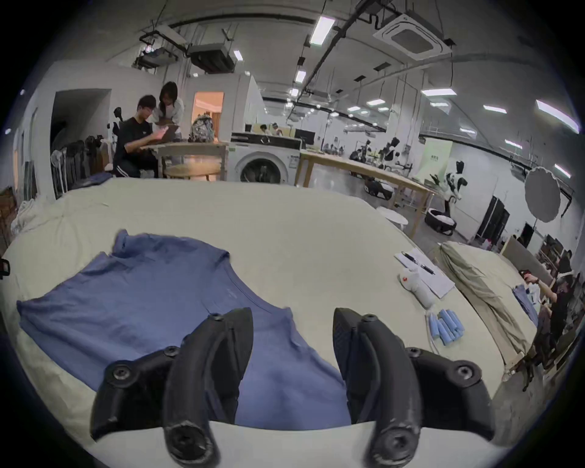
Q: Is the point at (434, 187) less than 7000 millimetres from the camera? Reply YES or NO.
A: YES
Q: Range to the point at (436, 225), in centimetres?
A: 271.9 centimetres
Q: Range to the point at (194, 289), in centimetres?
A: 28.5 centimetres
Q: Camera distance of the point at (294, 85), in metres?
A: 6.133 metres
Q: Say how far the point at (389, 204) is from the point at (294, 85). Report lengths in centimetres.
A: 708.4 centimetres
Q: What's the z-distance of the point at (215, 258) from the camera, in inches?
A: 13.7 inches
